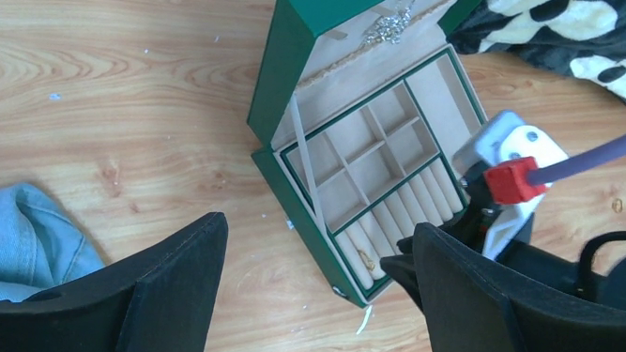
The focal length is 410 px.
To place the green jewelry box at (367, 112) at the blue cloth at (2, 248), the robot would have to move it horizontally to the left in the image.
The blue cloth at (2, 248) is the target; the vertical direction the green jewelry box at (367, 112) needs to travel in the image is down.
